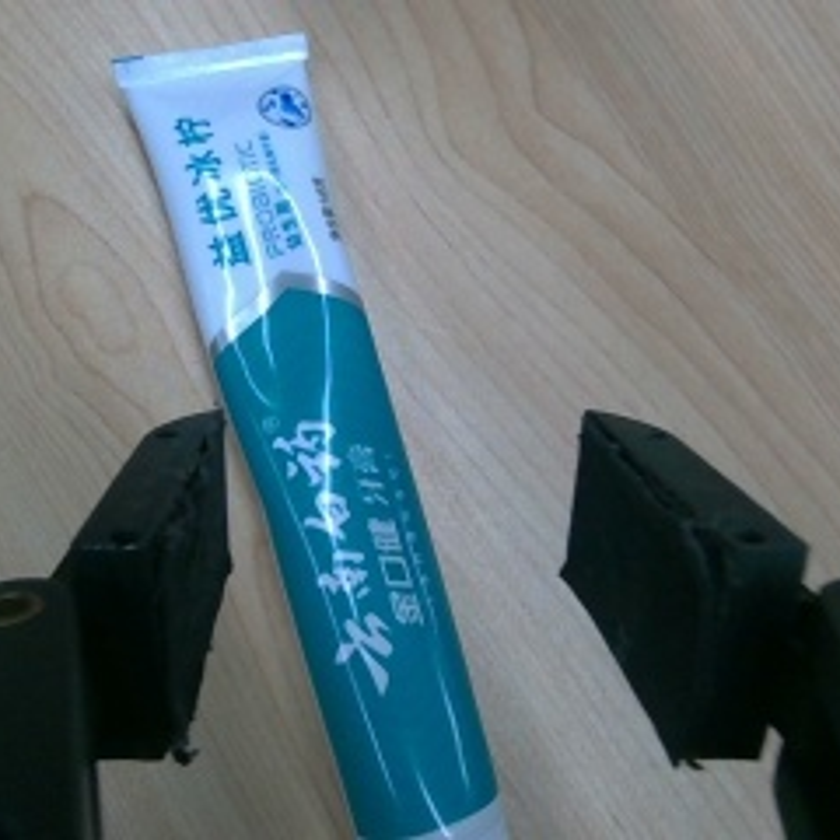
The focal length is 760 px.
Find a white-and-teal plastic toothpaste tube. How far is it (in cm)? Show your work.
Pixel: (222, 106)
Opposite edges: (248, 464), (398, 426)
Size in pixels = √((398 − 248)² + (464 − 426)²) = 155 px
Real size ≈ 3.2 cm
Distance from the camera = focal length × real size ÷ size in pixels = 760 × 3.2 ÷ 155 = 15.7 cm
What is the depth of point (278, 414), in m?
0.155
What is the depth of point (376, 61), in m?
0.192
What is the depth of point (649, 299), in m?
0.187
